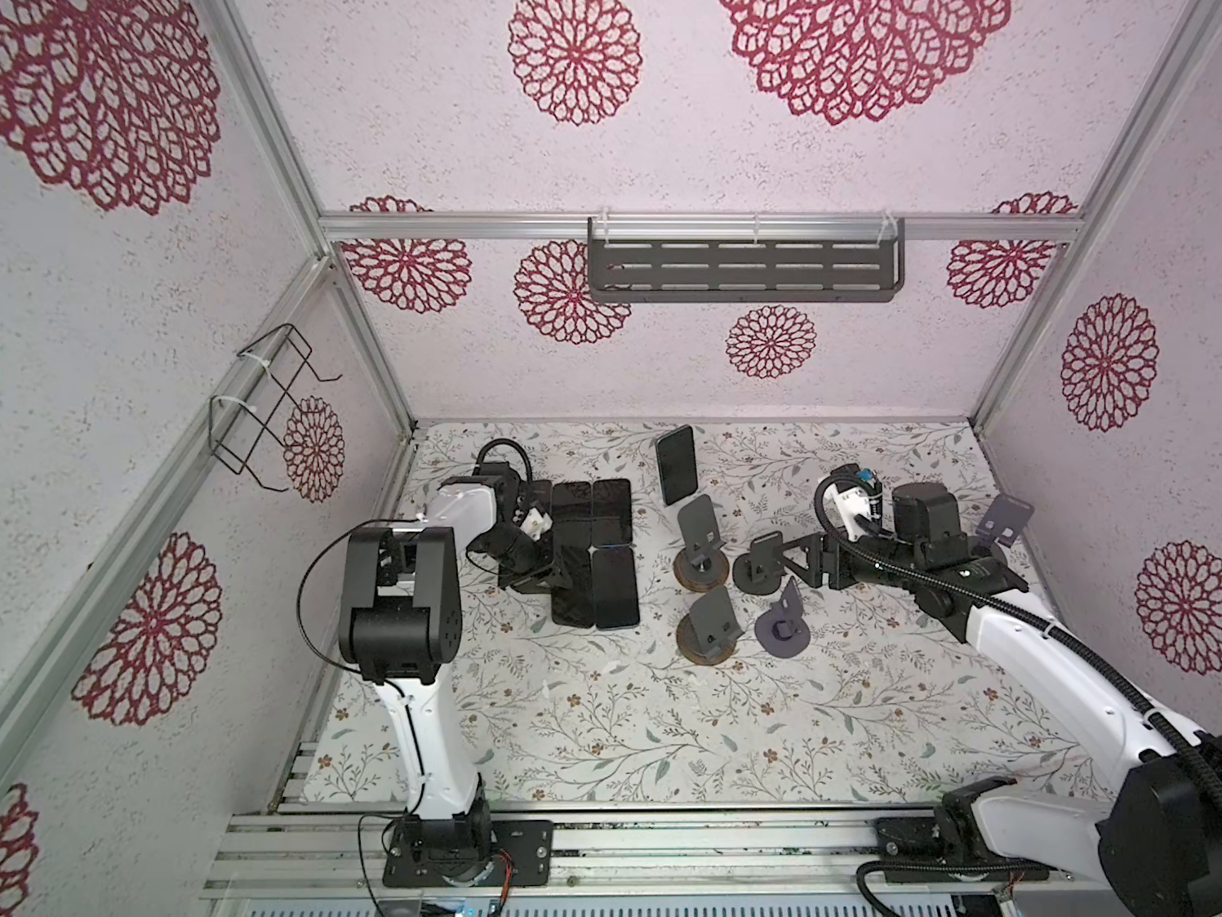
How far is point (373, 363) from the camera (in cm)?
112.6
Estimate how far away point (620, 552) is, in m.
1.033
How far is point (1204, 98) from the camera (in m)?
0.773
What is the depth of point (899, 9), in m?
0.754
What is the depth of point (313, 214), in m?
0.915
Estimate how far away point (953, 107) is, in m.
0.836
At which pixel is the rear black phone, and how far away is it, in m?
(676, 453), 1.005 m
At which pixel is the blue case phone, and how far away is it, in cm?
(611, 508), 110.1 cm
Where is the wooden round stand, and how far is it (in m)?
(708, 633), 0.875 m
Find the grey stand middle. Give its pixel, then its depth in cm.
(760, 572), 96.3 cm
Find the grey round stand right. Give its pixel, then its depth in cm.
(1002, 522), 98.2 cm
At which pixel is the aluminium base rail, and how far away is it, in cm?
(260, 853), 76.7 cm
